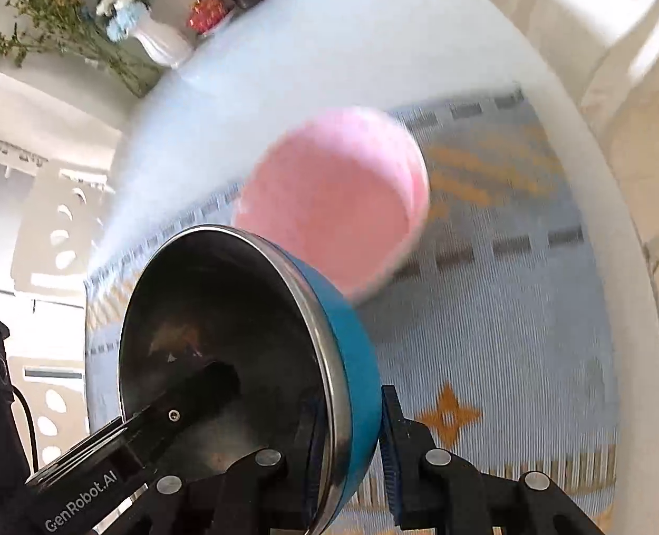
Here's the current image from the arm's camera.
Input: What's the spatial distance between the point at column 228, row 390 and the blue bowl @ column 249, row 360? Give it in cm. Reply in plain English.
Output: The segment joining the point at column 228, row 390 and the blue bowl @ column 249, row 360 has a length of 1.8 cm.
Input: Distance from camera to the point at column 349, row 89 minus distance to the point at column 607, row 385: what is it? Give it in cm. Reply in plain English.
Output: The camera's distance to the point at column 349, row 89 is greater than its distance to the point at column 607, row 385 by 15.8 cm.
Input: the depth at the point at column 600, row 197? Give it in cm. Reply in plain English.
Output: From the lens, the point at column 600, row 197 is about 16.1 cm away.
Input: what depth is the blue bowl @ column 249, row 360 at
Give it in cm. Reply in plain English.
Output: Seen from the camera, the blue bowl @ column 249, row 360 lies at a depth of 14.3 cm.
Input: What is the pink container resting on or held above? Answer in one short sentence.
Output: It is over a blue-grey patterned mat on a white table.
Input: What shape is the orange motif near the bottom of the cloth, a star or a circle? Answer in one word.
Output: Star
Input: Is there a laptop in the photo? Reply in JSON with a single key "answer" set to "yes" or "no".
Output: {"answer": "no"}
